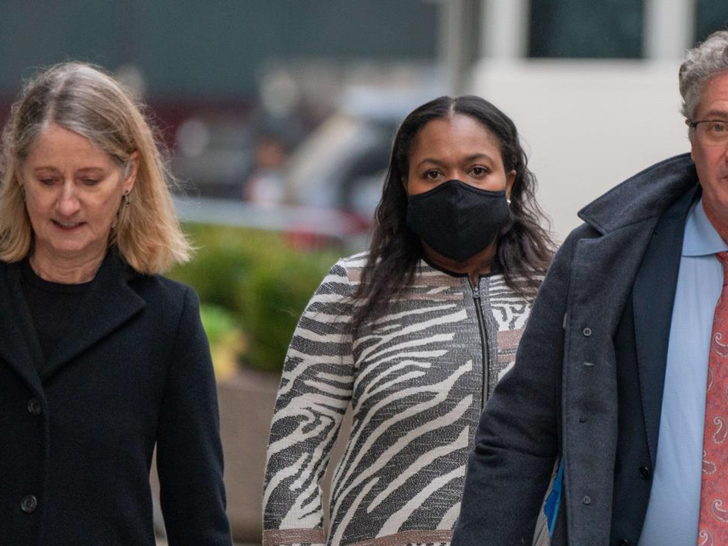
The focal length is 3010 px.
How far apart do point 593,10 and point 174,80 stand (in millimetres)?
38393

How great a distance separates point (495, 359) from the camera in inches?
316

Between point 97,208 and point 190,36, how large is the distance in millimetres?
51209

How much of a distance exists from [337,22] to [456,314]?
2119 inches

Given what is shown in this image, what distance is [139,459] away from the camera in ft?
23.9

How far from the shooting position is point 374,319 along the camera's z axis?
8.27m

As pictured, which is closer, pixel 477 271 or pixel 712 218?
pixel 712 218

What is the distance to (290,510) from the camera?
26.6 ft

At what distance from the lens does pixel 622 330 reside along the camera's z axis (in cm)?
667

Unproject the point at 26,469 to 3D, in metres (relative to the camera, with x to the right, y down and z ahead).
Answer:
(-0.79, 0.46, 7.04)

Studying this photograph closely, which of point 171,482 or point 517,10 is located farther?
point 517,10

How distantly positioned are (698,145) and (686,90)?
0.17 m

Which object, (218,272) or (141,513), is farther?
(218,272)

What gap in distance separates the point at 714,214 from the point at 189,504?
1.68m

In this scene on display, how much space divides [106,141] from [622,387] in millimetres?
1528

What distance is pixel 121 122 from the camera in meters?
7.43

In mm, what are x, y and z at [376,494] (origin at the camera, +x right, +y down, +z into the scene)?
(33, 584, 7945)

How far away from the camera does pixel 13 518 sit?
7005mm

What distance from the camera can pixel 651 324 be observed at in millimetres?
6564

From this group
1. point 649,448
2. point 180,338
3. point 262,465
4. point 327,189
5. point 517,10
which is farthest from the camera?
point 327,189

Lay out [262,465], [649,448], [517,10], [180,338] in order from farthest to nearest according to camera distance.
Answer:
1. [517,10]
2. [262,465]
3. [180,338]
4. [649,448]

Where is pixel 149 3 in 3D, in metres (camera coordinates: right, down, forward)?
(-4.09, -5.13, 57.30)

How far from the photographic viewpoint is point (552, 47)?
1999 cm
